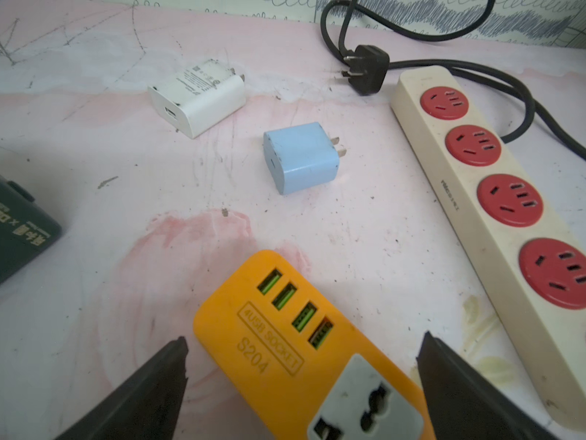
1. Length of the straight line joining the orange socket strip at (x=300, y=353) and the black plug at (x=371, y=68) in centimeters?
I get 22.5 centimeters.
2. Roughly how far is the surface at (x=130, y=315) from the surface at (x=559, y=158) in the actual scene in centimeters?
Looks like 35.7 centimeters.
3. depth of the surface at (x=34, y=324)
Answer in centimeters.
Somewhere near 12.5 centimeters.
